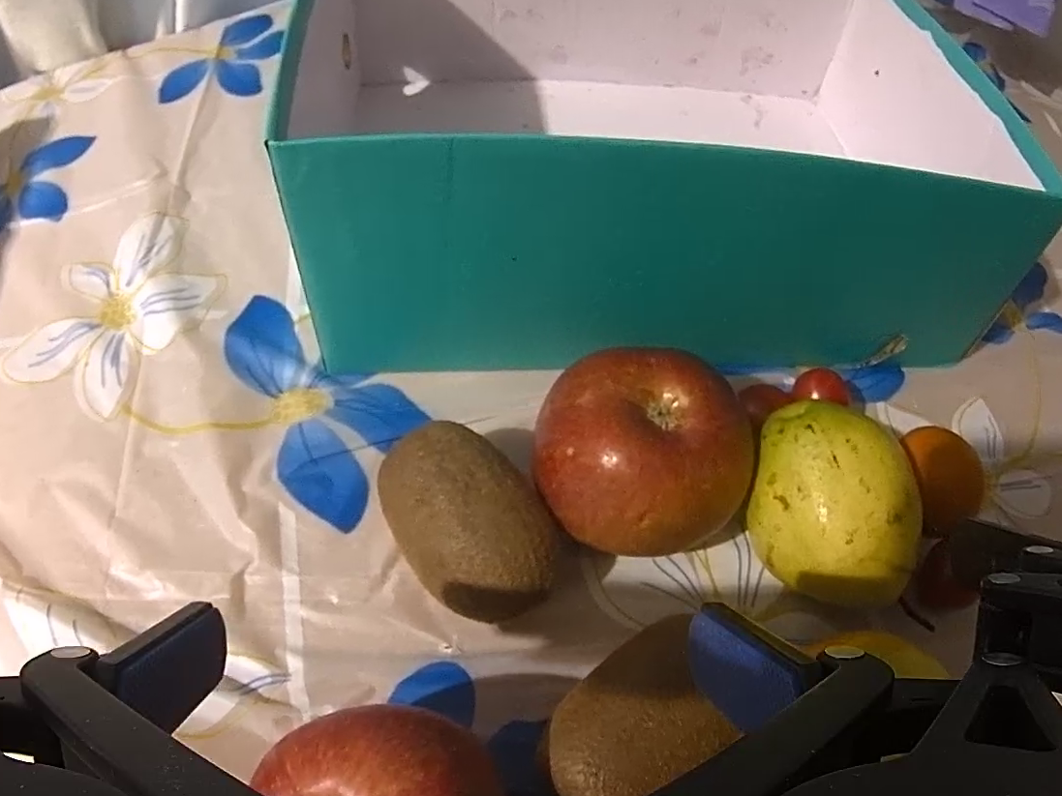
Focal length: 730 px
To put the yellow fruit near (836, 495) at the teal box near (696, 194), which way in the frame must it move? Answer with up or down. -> Up.
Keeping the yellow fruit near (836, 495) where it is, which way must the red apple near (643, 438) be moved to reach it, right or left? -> Right.
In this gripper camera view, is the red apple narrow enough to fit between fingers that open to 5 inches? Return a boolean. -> True
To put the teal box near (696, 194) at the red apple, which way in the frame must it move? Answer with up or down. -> Down.
